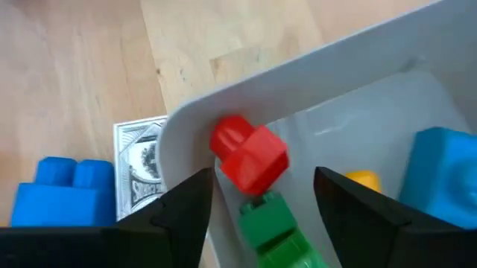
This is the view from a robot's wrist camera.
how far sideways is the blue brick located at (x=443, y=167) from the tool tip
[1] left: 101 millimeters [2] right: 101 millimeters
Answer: [2]
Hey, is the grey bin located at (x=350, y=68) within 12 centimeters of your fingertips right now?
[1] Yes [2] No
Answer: [1]
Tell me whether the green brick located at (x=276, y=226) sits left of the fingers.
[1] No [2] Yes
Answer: [1]
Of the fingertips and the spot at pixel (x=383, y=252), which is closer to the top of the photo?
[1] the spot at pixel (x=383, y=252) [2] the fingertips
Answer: [2]
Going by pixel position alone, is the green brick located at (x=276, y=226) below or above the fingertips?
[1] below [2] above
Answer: [1]
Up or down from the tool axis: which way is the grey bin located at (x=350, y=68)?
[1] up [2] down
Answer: [1]
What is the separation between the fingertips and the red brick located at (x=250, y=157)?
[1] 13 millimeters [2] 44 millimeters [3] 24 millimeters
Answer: [1]
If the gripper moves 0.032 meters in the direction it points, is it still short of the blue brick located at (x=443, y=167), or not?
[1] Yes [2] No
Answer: [2]
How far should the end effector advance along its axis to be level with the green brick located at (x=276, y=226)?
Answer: 13 millimeters
